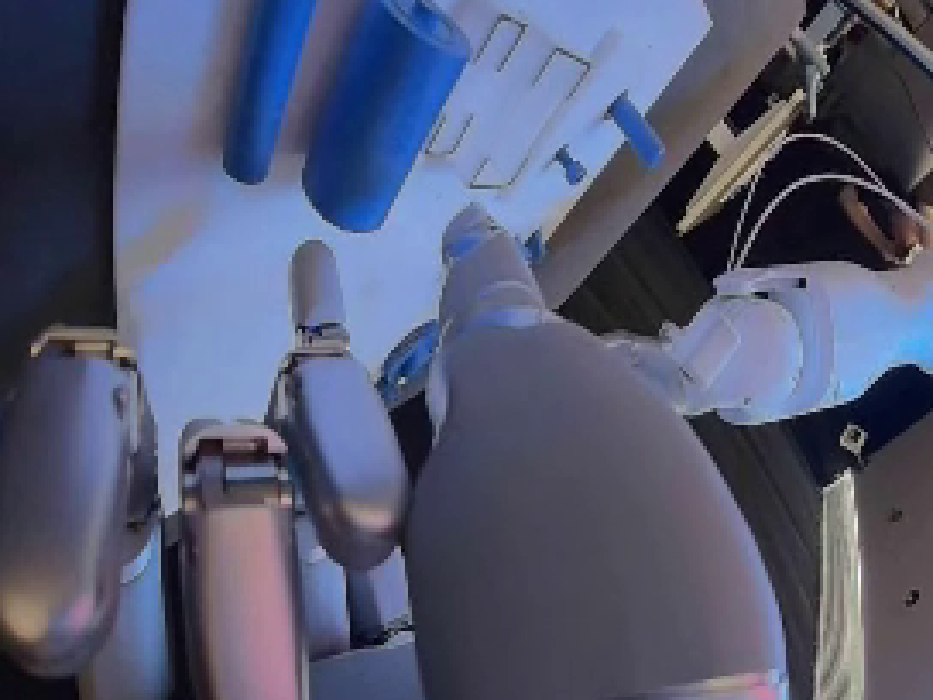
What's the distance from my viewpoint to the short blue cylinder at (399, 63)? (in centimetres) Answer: about 11.1cm
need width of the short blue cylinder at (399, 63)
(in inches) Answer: about 1.2in
